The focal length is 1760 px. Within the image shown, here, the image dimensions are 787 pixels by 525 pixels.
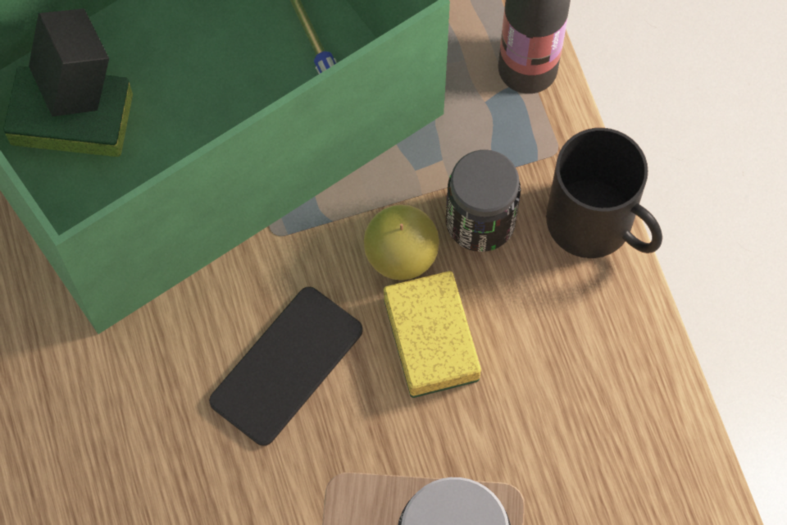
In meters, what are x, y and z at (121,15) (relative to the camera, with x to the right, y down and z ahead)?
(-0.274, -0.249, 1.777)

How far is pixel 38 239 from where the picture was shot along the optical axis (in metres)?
1.622

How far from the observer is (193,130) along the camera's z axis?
1.730 m

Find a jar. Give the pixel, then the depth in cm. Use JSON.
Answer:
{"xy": [482, 200], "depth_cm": 159.9}

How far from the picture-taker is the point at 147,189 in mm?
1469

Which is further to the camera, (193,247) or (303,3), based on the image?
(303,3)

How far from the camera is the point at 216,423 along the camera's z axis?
1.624 meters

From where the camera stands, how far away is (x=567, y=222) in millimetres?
1629

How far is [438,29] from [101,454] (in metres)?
0.494

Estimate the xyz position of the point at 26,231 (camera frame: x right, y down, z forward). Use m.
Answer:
(-0.353, -0.030, 1.695)

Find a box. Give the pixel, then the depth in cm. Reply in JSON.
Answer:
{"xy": [68, 61], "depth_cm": 163.1}

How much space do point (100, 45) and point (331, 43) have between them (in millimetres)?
240

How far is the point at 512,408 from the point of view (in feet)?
5.343

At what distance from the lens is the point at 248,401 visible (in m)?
1.623

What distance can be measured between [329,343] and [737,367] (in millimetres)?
853

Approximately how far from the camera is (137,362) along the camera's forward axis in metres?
1.645

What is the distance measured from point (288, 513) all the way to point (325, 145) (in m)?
0.338

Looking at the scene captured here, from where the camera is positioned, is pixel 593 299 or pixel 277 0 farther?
pixel 277 0
